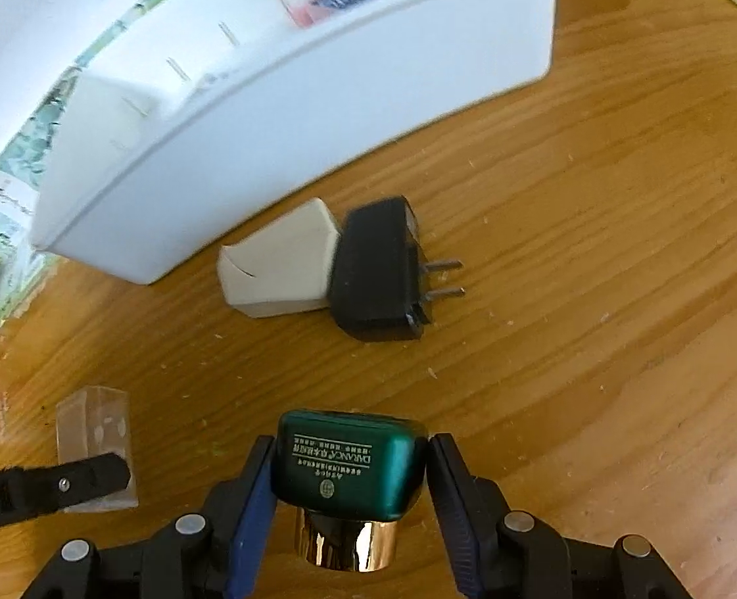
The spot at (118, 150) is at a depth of 26.8 cm.
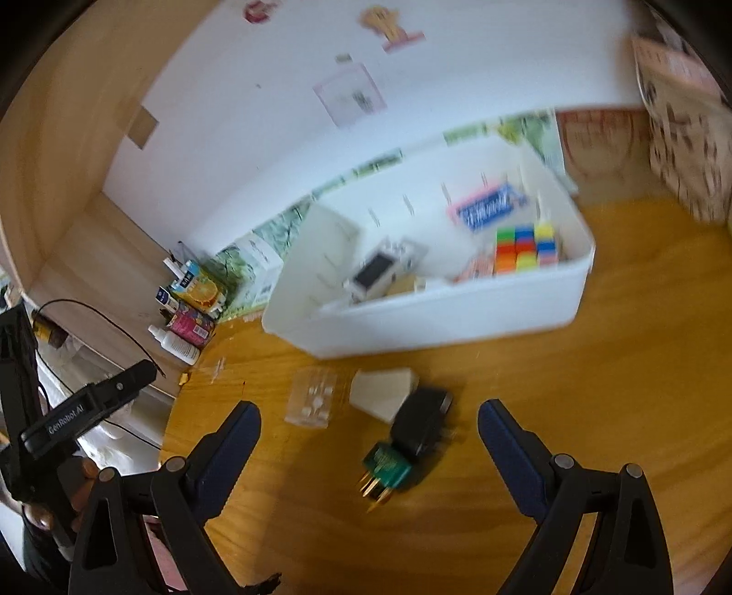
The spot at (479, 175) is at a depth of 31.8 cm.
